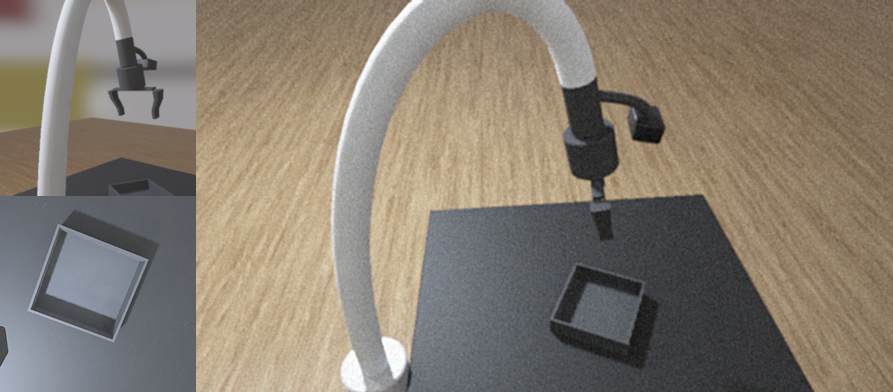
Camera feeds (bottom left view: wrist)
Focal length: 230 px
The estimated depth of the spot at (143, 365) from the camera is thirty-six centimetres.
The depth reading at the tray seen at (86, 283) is thirty-three centimetres.
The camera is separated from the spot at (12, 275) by thirty-two centimetres.
